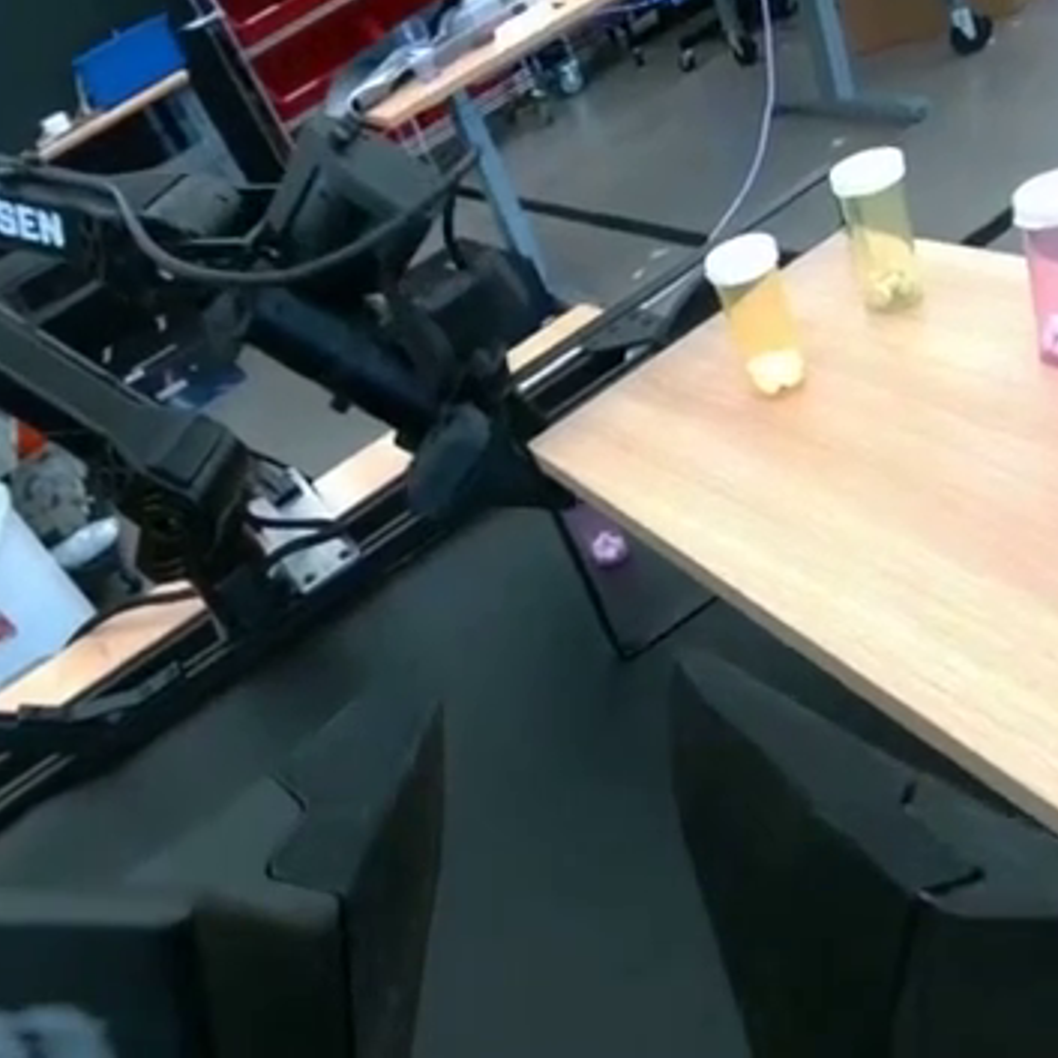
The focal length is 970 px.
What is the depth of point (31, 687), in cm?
75.5
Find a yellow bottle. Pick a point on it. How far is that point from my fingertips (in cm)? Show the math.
Where the fingertips would meet: at (553, 689), depth ≈ 10.9 cm
Yellow bottle: at (744, 262), depth ≈ 37.6 cm
Ahead = object depth - fingertip depth = 37.6 - 10.9 = 26.7 cm
Right of the fingertips ≈ 10.0 cm
Down from the fingertips ≈ -12.0 cm
Total distance = √(ahead² + right² + down²) = √(26.7² + 10.0² + (-12.0)²) = 30.9 cm
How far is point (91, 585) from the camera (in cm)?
263.0
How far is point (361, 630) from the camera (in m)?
0.640
